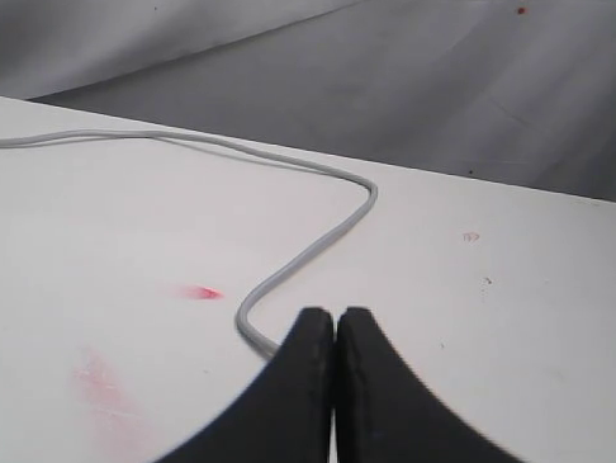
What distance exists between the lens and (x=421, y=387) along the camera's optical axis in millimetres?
87

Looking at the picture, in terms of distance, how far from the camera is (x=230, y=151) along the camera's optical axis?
646 mm

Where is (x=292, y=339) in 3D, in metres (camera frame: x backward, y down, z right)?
(-0.102, 0.017, -0.003)

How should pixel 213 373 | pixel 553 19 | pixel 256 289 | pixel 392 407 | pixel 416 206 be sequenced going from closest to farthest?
pixel 392 407 → pixel 213 373 → pixel 256 289 → pixel 416 206 → pixel 553 19

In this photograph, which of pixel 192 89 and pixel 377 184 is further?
pixel 192 89

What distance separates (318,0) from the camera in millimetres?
836

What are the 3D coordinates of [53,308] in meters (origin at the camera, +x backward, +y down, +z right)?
(-0.412, 0.050, -0.164)

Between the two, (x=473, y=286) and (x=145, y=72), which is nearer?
(x=473, y=286)

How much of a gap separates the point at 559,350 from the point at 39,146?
501 millimetres

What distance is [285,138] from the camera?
0.945 meters

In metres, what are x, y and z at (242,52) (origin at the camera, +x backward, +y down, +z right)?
(-0.893, -0.257, -0.094)

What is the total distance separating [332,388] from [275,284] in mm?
355

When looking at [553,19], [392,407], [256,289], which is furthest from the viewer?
[553,19]

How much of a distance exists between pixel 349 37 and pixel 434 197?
35.3 cm

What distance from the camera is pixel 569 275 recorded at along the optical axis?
50.1 cm

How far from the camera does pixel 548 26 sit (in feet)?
2.625

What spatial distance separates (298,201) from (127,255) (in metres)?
0.165

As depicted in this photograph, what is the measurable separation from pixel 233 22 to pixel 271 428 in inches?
33.90

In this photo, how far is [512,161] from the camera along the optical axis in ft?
2.931

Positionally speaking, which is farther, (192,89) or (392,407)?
(192,89)

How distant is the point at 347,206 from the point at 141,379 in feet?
0.867

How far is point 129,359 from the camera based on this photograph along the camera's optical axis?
1.241 feet

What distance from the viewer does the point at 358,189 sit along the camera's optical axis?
1.963ft
